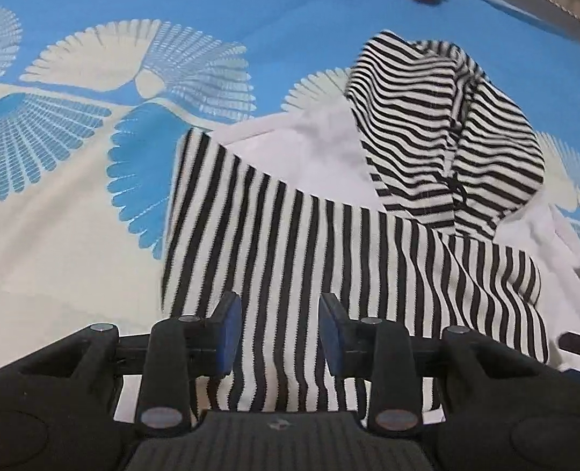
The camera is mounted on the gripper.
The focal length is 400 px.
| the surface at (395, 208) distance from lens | 36.2 cm |
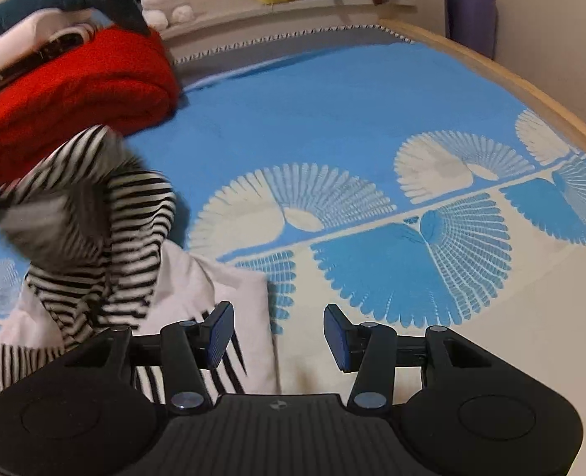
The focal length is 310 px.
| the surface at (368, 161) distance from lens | 44.5 cm |
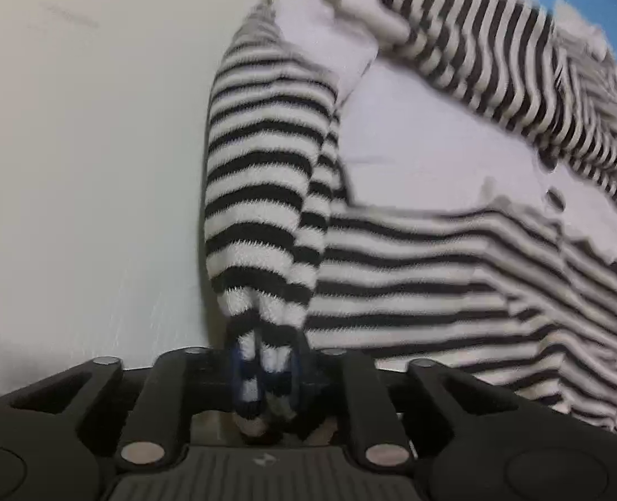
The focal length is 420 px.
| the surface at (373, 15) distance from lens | 25.4 cm |
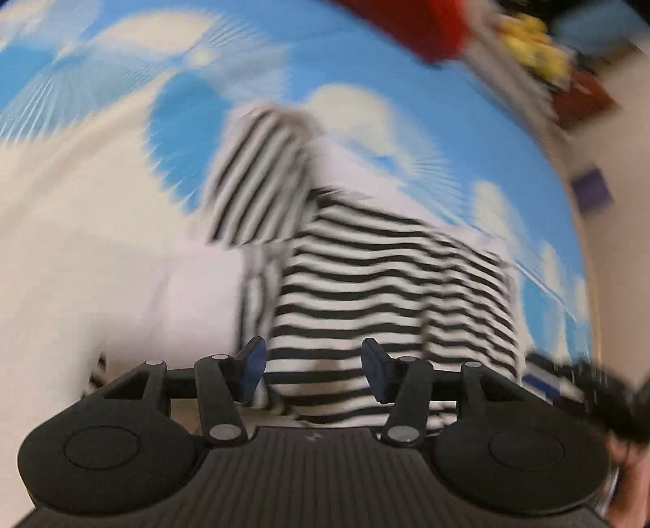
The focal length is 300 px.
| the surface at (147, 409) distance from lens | 6.1 cm |
